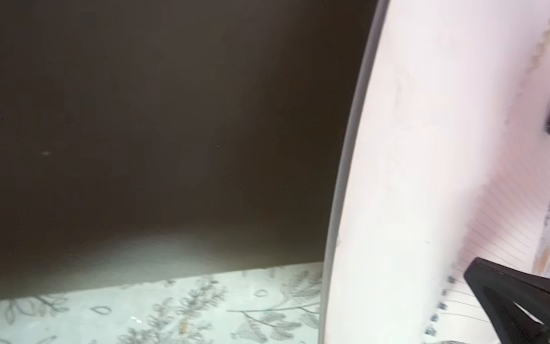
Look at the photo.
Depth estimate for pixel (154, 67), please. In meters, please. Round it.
0.11 meters.

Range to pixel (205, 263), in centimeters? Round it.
13 centimeters.

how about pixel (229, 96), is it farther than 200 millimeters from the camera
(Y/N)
N.

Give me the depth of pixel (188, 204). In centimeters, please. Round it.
12 centimeters.

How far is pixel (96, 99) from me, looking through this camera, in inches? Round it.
4 inches.

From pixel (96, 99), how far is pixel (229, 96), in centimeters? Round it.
4 centimeters.

